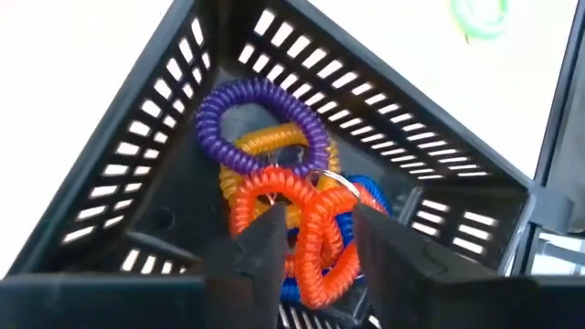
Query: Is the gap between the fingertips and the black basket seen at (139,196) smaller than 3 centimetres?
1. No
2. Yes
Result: 1
